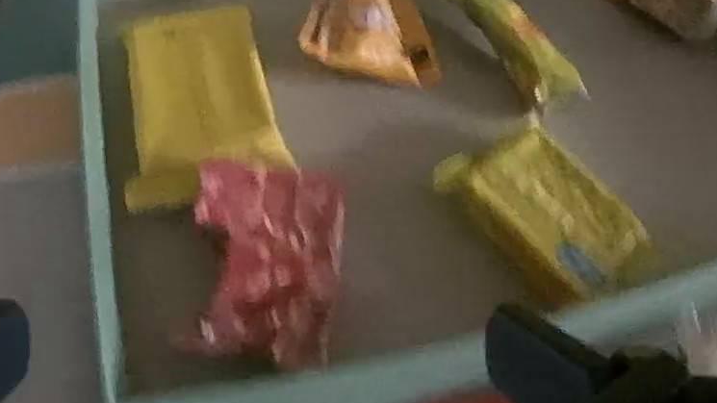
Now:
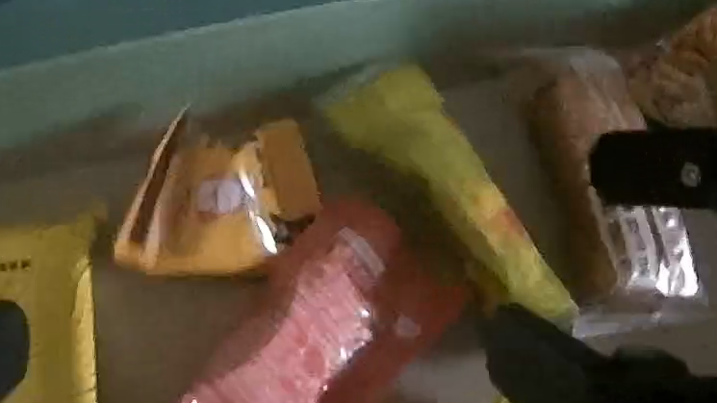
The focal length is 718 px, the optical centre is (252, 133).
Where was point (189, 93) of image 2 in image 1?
out of view
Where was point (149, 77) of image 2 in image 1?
out of view
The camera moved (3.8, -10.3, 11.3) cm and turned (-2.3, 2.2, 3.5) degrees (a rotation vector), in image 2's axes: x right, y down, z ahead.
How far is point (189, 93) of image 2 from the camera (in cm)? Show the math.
Same point in image 1: out of view, so can't triangulate
Depth by eye ≈ 25.4 cm
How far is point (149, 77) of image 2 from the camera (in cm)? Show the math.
Same point in image 1: out of view, so can't triangulate
Depth by eye ≈ 24.4 cm
